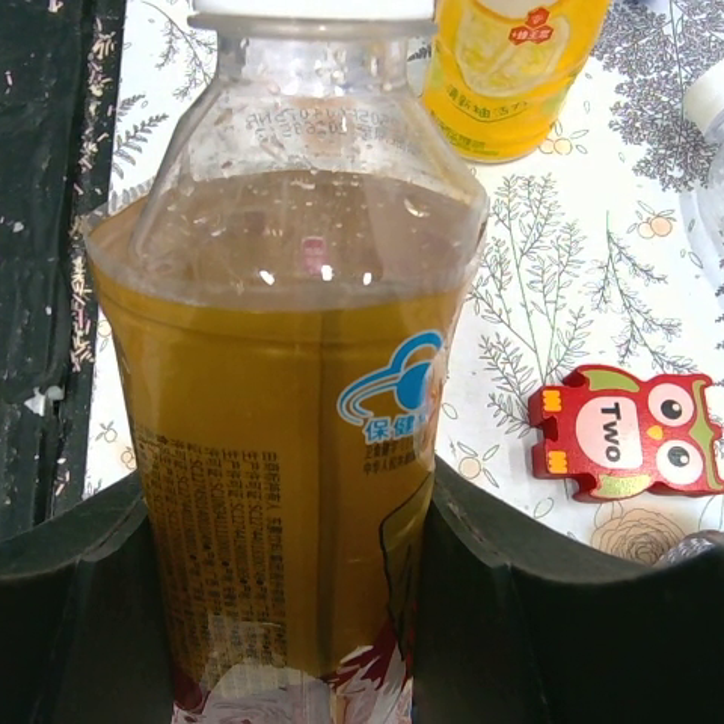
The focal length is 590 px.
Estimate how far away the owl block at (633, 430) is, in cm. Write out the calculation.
Actual size ≈ 6.7 cm
Edges: (543, 436), (717, 426)
Size in the image = √((717 - 543)² + (436 - 426)²) = 174 px
Distance = focal length × actual size / size in the image = 590 × 6.7 / 174 = 22.7 cm
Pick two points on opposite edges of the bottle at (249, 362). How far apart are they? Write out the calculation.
Actual size ≈ 4.3 cm
Edges: (119, 362), (444, 362)
Size in the image = 444 - 119 = 325 px
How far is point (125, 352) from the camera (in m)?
0.079
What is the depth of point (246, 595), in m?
0.091
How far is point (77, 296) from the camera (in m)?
0.297
